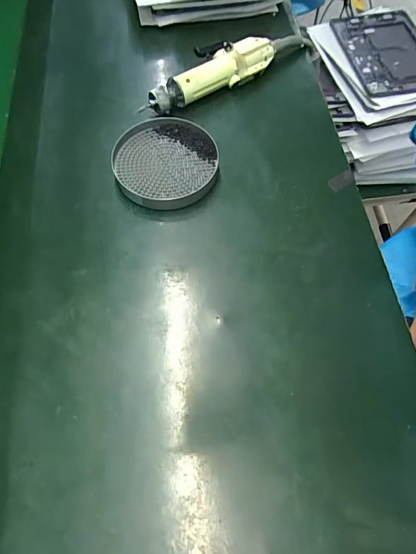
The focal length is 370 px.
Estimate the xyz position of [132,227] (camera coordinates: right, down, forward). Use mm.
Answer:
(-78, -52, 378)

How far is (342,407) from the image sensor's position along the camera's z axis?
0.308m

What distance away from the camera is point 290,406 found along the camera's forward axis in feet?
1.012

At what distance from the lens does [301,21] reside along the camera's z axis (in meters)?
1.027

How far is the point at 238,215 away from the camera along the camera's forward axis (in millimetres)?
389

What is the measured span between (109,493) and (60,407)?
7.8 cm

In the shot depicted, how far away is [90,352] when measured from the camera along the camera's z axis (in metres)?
0.321

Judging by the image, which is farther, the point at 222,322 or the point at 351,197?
the point at 351,197

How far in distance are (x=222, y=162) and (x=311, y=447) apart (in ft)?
0.958

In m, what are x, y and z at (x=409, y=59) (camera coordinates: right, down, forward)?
(0.393, -0.425, 0.713)

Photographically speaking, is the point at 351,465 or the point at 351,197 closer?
the point at 351,465

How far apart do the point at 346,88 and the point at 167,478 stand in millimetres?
681

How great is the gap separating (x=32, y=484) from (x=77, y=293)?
15.8cm

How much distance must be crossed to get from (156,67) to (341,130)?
1.290ft

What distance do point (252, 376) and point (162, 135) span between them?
282 millimetres

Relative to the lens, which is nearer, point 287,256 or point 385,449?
point 385,449

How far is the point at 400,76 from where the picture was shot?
0.692m

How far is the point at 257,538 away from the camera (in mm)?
267

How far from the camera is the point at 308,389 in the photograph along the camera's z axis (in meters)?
0.314

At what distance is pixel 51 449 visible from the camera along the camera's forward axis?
0.949 feet

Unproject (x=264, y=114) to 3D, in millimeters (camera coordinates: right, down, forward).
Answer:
(69, -199, 448)
